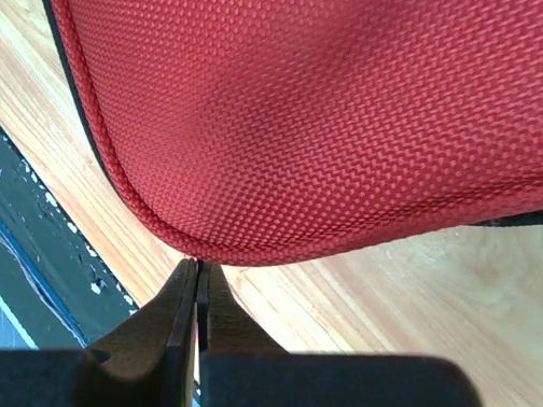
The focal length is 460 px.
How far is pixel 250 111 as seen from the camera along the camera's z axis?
0.104m

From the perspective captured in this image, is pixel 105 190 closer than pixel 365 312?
No

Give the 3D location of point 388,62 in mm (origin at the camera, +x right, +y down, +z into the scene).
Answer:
(22, -27, 93)

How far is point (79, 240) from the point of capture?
0.281m

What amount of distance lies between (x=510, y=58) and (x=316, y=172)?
4.0cm

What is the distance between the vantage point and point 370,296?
0.676 ft

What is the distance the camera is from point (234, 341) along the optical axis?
0.263ft

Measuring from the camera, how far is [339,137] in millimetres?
99

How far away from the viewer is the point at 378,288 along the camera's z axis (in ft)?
0.666

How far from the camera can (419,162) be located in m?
0.094

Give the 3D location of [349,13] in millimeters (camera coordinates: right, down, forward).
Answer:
(15, -37, 94)

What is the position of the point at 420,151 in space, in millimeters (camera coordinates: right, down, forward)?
(28, -10, 93)

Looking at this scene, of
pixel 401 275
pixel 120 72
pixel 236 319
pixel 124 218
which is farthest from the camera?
pixel 124 218

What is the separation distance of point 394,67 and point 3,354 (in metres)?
0.084

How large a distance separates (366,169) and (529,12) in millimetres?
38

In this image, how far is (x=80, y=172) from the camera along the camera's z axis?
26.2 cm

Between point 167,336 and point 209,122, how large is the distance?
0.167 feet

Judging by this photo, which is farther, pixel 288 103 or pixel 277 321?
pixel 277 321

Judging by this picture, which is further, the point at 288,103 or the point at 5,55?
the point at 5,55

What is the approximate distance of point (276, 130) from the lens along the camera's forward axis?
0.104 metres

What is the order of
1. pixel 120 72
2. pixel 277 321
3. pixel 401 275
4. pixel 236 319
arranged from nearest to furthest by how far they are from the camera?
pixel 236 319 < pixel 120 72 < pixel 401 275 < pixel 277 321

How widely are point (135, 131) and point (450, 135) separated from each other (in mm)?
75

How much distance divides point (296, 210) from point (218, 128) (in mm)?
27
